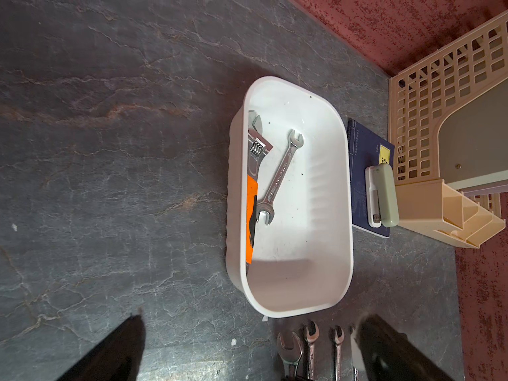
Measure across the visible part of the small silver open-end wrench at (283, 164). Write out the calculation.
True size ≈ 12.7 cm
Edges: (264, 212), (296, 134)
Size in the image = sqrt((296 - 264)^2 + (212 - 134)^2) = 84 px
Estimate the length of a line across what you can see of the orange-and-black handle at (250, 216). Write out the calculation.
True size ≈ 9.9 cm
Edges: (249, 263), (252, 178)
Size in the image = sqrt((252 - 249)^2 + (263 - 178)^2) = 85 px
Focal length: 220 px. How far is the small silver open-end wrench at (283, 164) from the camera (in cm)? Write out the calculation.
Distance = focal length * true size / size in the image = 220 * 12.7 / 84 = 33.3 cm
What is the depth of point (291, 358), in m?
0.281
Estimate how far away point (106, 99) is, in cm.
23.0
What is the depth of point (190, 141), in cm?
26.9
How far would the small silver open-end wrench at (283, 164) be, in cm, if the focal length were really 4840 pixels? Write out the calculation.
Distance = focal length * true size / size in the image = 4840 * 12.7 / 84 = 731.8 cm
